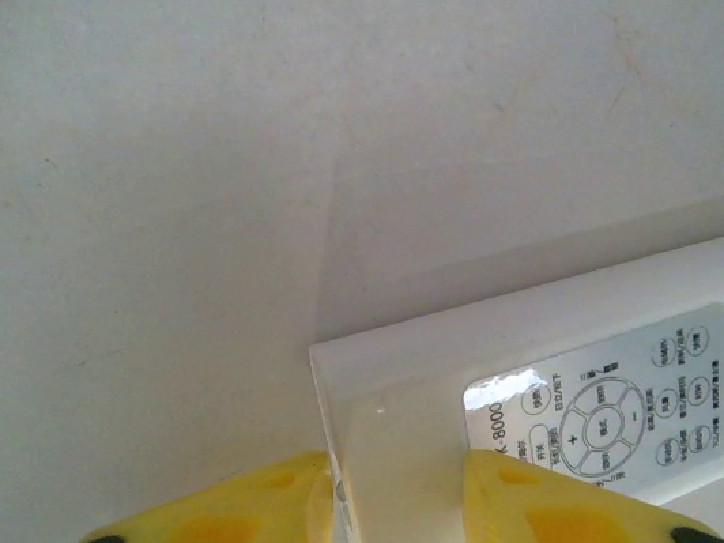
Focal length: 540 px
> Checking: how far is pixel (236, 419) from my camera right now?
9.7 centimeters
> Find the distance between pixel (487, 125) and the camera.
10.1 centimeters
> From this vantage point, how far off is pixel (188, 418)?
9.4 centimeters
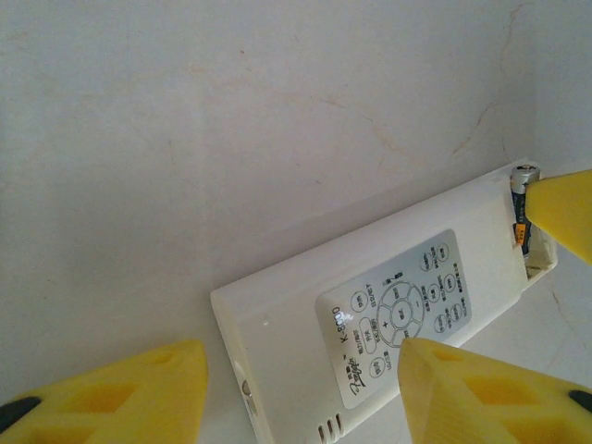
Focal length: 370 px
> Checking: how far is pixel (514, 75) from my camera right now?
17.0 centimeters
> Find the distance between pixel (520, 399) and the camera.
6.7 centimeters
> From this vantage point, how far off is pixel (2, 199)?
7.6 centimeters
